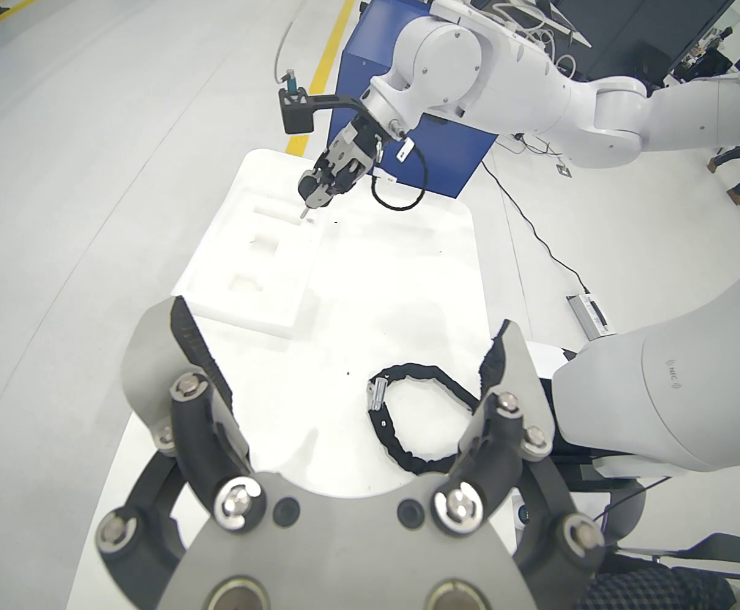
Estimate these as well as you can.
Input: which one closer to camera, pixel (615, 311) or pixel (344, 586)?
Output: pixel (344, 586)
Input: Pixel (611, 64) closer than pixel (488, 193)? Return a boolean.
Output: false
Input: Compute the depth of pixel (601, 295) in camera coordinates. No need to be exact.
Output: 1.8 meters
